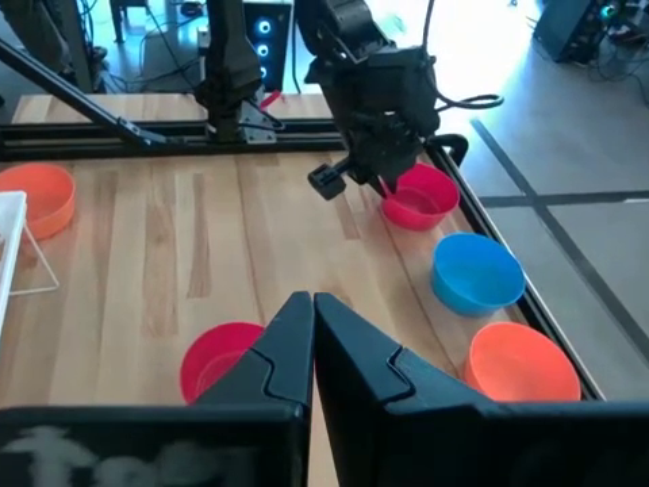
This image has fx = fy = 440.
How far from the camera would you say point <536, 329> is (cm)? 59.5
Could you work out the distance between point <169, 219> and point <536, 329> (cm)? 51.6
Please verify whether the lens is less than 70 cm from point <121, 380>. yes
Depth difference? point <154, 76> vs. point <169, 219>. Answer in cm. 183.6
What distance separates point <154, 76> from point <121, 380> (cm)? 240.9
How do point <595, 196> and point <415, 52> compare, which is closer to the camera? point <415, 52>
distance point <595, 196> and point <415, 52>
Answer in cm. 228.4
